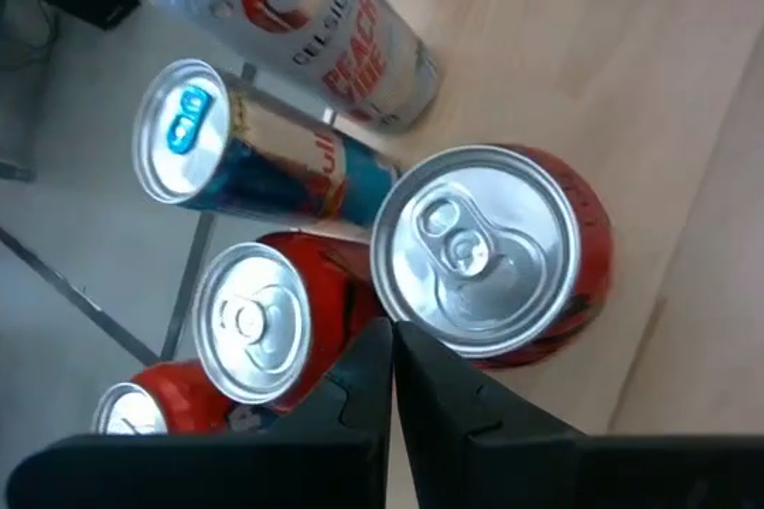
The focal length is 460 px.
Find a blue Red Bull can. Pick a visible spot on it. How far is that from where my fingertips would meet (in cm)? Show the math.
Where the fingertips would meet: at (393, 338), depth ≈ 11.0 cm
Blue Red Bull can: at (235, 156), depth ≈ 15.3 cm
Ahead = object depth − fingertip depth = 15.3 − 11.0 = 4.3 cm
Right of the fingertips ≈ -4.8 cm
Down from the fingertips ≈ -5.3 cm
Distance = √(ahead² + right² + down²) = √(4.3² + (-4.8)² + (-5.3)²) = 8.3 cm
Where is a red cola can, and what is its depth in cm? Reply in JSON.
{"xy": [285, 296], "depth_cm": 14.5}
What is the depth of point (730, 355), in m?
0.215
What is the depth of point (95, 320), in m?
1.934
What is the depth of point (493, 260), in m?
0.112
